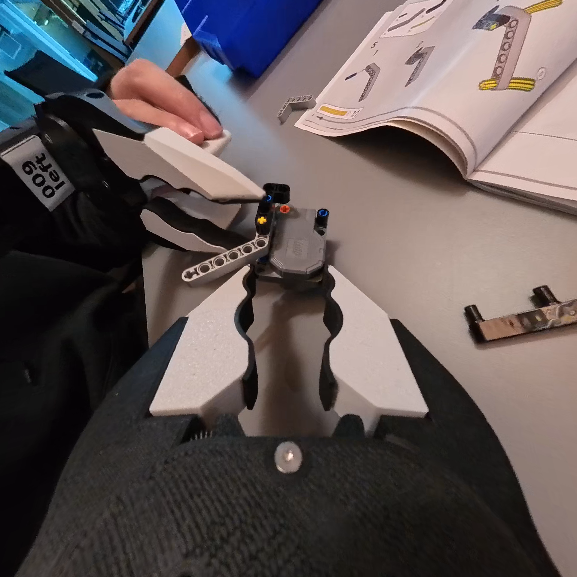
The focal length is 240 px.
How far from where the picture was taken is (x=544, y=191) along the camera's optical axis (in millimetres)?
106

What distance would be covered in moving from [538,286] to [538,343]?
2.2cm

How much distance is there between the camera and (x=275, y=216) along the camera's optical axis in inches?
5.46

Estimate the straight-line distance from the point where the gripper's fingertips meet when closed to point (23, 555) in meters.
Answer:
0.261

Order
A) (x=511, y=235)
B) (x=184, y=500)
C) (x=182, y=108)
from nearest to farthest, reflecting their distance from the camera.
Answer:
(x=184, y=500), (x=511, y=235), (x=182, y=108)

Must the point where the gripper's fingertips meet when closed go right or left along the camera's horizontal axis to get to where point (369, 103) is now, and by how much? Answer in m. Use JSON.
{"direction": "right", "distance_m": 0.060}

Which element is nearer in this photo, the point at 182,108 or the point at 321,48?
the point at 182,108

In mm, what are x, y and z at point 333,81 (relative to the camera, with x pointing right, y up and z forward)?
(43, 199, 232)

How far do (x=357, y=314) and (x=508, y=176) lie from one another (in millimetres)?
103

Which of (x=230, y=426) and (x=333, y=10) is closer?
(x=230, y=426)

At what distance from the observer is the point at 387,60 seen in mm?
196

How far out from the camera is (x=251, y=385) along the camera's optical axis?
75 mm

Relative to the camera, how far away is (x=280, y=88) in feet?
0.934

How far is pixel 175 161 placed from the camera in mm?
122

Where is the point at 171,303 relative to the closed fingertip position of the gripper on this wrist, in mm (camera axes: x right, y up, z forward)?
(-125, -30, 104)

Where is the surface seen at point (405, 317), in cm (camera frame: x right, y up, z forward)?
(6.1, -1.5, 12.6)

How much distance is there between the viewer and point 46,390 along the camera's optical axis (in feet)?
0.674

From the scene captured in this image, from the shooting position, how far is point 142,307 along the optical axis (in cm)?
31.0

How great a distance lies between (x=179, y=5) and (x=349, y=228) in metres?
0.502

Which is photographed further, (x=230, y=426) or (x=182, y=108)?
(x=182, y=108)

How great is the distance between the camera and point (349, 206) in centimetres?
17.0

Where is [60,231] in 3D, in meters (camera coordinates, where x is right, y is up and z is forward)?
(-0.299, 0.075, 0.318)

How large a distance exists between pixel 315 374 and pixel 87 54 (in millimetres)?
6515

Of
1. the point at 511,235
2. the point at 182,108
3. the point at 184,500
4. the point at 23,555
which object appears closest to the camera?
the point at 184,500

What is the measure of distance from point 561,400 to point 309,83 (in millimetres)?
317

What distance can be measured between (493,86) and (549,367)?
0.123m

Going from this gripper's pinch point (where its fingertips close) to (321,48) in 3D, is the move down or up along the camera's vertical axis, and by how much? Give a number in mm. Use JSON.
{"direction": "up", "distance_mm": 248}
